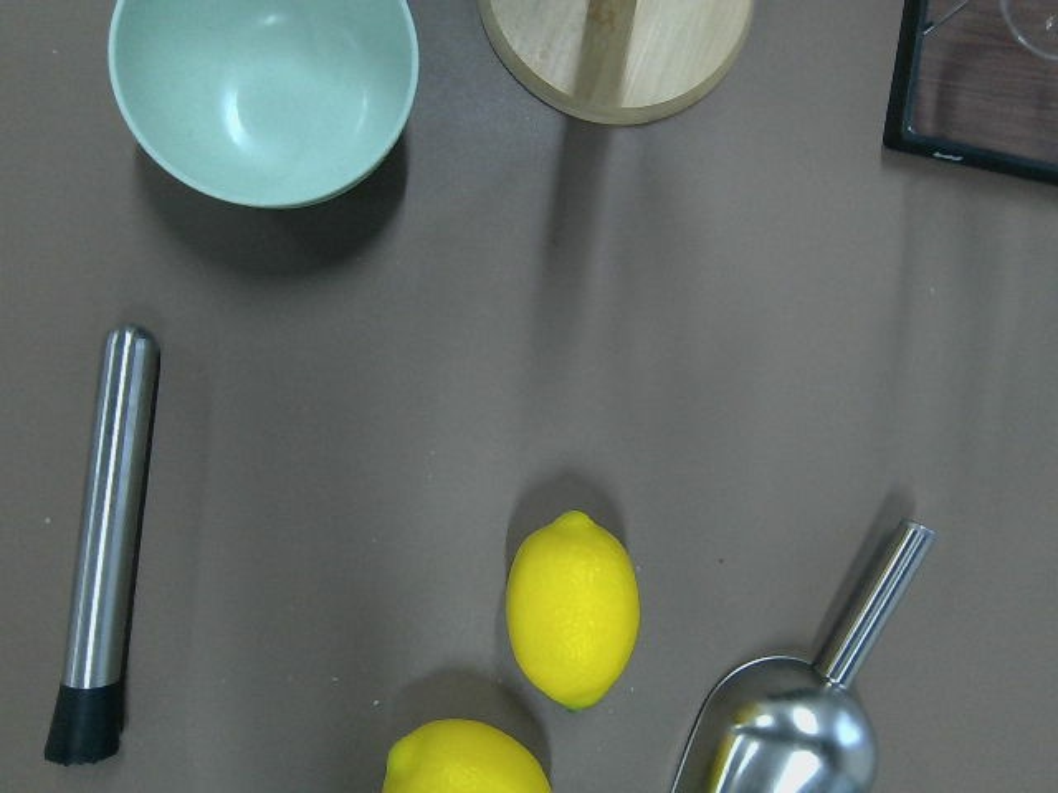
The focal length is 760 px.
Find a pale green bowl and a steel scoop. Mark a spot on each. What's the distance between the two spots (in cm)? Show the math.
Pale green bowl: pixel (270, 103), depth ≈ 38.7 cm
Steel scoop: pixel (781, 727), depth ≈ 39.1 cm
Offset in the image plane ≈ 41.1 cm
Depth offset = 39.1 - 38.7 = 0.4 cm
Distance = √(offset in the image plane² + depth offset²) = √(41.1² + 0.4²) = 41.1 cm
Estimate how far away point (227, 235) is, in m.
0.390
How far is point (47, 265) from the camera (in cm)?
38.1
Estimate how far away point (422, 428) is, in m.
0.398
